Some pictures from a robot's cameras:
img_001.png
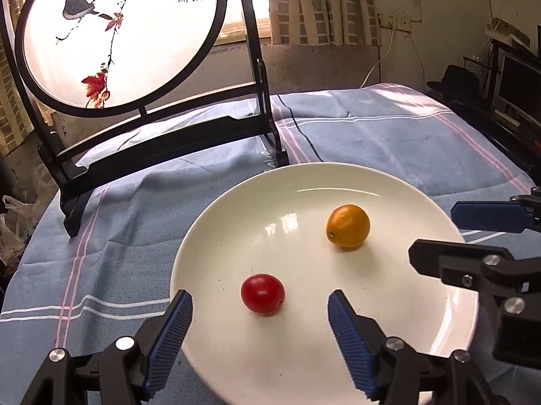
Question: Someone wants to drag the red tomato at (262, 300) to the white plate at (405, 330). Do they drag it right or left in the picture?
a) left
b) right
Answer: b

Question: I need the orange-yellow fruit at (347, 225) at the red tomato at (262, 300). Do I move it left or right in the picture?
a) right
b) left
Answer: b

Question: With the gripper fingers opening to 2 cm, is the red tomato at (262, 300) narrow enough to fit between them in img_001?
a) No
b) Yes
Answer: a

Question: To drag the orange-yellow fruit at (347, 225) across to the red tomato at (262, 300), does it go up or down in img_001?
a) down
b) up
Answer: a

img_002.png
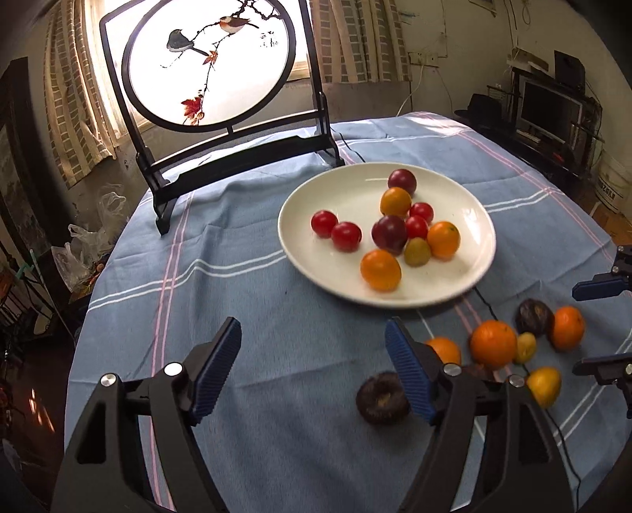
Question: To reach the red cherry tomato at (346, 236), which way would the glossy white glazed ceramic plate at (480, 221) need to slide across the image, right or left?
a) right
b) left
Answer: b

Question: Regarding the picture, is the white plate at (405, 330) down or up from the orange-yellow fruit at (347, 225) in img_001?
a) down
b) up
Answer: a

